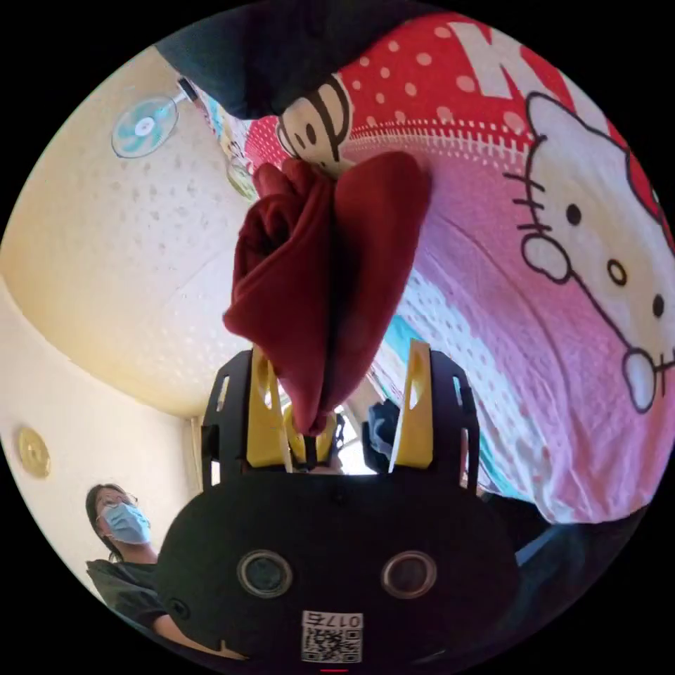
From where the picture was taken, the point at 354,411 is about 165 centimeters away.
